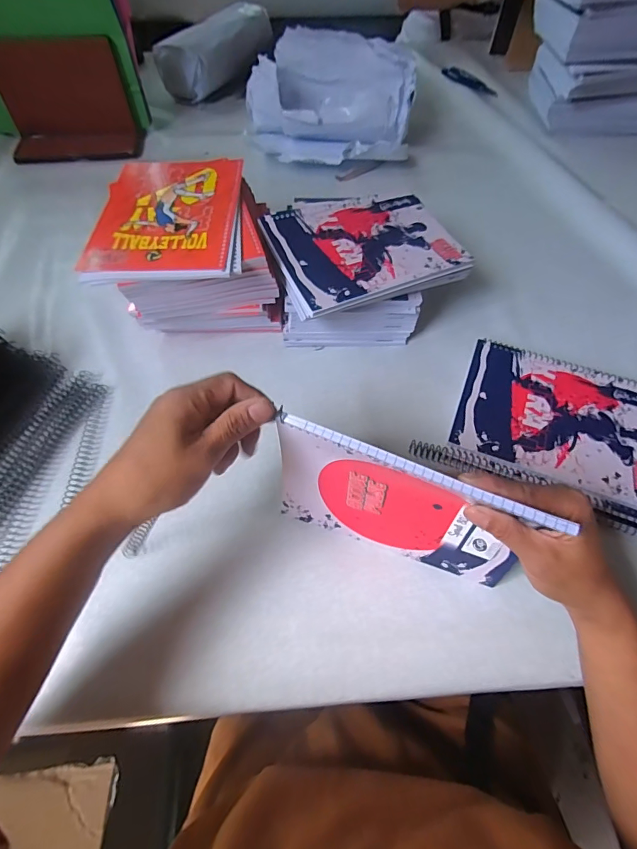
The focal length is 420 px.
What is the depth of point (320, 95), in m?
0.653
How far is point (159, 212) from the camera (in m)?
0.453
